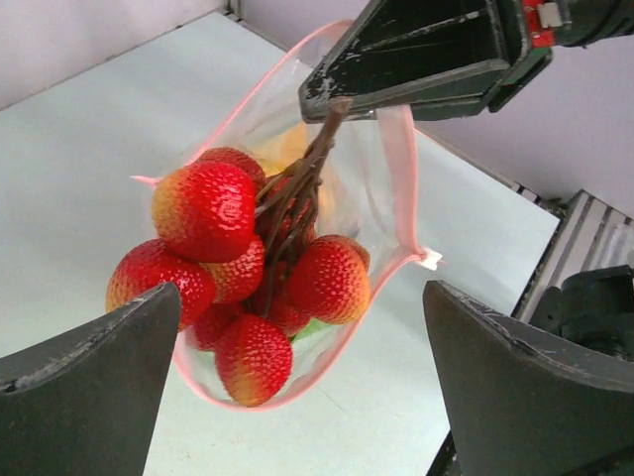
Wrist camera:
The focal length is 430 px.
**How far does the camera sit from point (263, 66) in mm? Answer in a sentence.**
Point (263, 66) lies at roughly 729 mm from the camera.

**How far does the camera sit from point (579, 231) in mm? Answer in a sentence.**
Point (579, 231) lies at roughly 628 mm from the camera.

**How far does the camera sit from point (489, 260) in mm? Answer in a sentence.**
Point (489, 260) lies at roughly 573 mm from the camera.

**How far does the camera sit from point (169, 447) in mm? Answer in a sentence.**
Point (169, 447) lies at roughly 386 mm from the camera.

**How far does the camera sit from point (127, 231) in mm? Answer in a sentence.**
Point (127, 231) lies at roughly 506 mm from the camera.

